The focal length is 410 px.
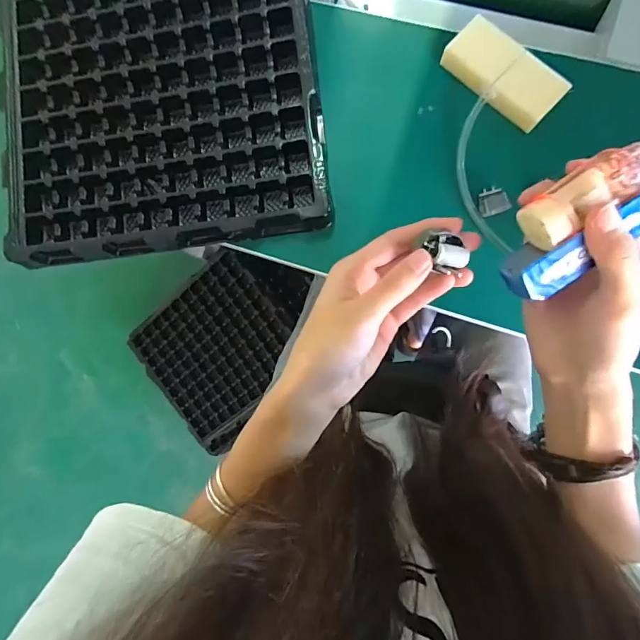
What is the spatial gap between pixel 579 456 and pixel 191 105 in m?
0.48

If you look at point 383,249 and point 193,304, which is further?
point 193,304

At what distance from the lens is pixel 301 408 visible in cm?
26.7

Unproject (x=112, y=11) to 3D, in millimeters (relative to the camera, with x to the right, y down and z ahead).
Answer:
(-238, -355, 442)

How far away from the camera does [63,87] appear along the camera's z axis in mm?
441

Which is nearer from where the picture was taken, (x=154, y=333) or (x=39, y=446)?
(x=154, y=333)

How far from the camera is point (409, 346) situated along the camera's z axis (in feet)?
1.83

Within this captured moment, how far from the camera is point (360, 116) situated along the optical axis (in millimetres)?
444

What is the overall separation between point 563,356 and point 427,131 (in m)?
0.28

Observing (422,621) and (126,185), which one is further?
(126,185)

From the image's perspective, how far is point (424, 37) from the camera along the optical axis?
0.44m

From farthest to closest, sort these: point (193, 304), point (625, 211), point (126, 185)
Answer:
point (193, 304) > point (126, 185) > point (625, 211)

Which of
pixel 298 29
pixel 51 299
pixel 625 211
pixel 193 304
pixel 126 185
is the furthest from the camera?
pixel 51 299

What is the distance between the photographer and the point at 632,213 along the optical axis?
0.716 ft

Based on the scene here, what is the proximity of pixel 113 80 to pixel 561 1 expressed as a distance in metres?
0.54

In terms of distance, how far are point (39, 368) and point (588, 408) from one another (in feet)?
4.80

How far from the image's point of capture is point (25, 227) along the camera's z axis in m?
0.44

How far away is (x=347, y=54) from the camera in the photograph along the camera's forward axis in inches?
17.48

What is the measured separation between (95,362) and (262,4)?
1.15 metres

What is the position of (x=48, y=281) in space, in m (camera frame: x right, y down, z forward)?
(-0.877, -0.129, 1.287)

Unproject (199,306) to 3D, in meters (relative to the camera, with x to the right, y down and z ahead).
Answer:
(-0.306, -0.039, 1.029)

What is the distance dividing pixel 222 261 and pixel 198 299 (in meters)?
0.12

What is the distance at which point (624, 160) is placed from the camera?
224 mm
